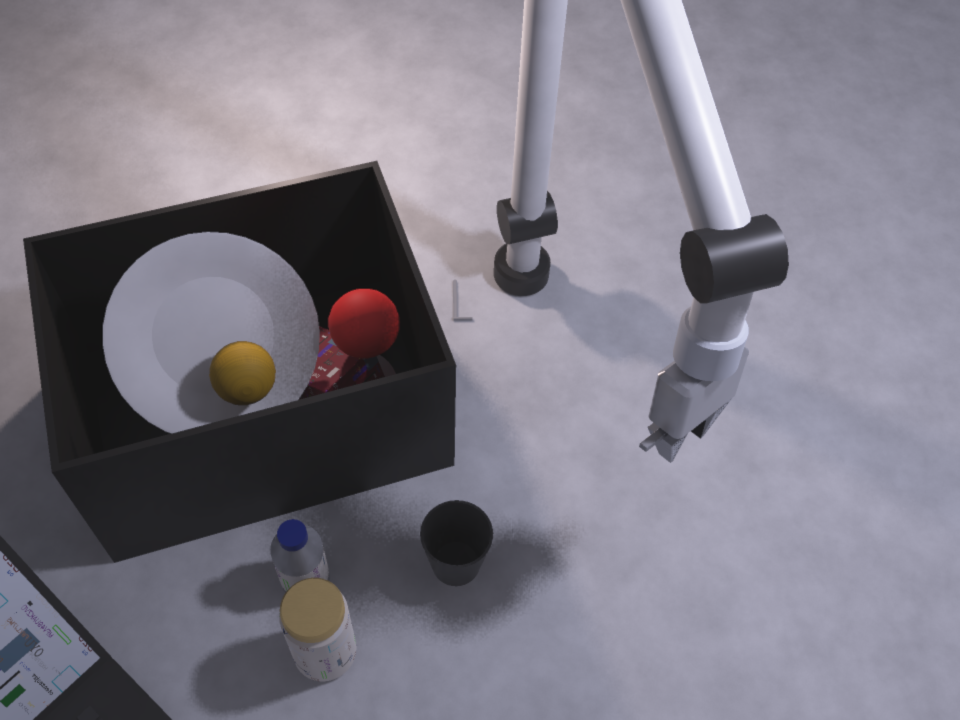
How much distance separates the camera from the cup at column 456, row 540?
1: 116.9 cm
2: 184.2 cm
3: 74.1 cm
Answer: 1: 116.9 cm
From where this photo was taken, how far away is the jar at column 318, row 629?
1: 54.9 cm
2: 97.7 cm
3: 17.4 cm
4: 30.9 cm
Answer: 2: 97.7 cm
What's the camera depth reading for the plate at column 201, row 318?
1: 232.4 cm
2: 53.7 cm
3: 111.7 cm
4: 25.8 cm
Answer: 3: 111.7 cm
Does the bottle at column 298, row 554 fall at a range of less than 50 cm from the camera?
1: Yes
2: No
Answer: 2: No
